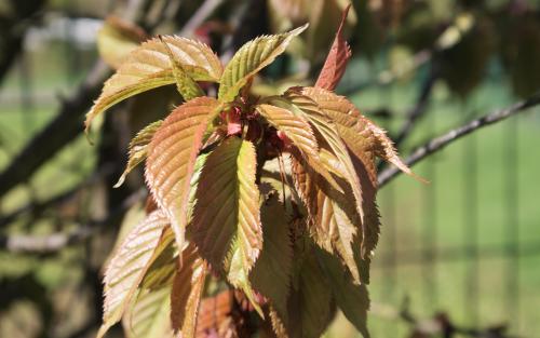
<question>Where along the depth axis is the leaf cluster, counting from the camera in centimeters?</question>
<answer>Approx. 57.6 centimetres.</answer>
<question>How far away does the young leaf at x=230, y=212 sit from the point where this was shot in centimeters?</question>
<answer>Approx. 57.7 centimetres.</answer>
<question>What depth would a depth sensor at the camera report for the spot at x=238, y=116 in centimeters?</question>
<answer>Approx. 60.8 centimetres.</answer>
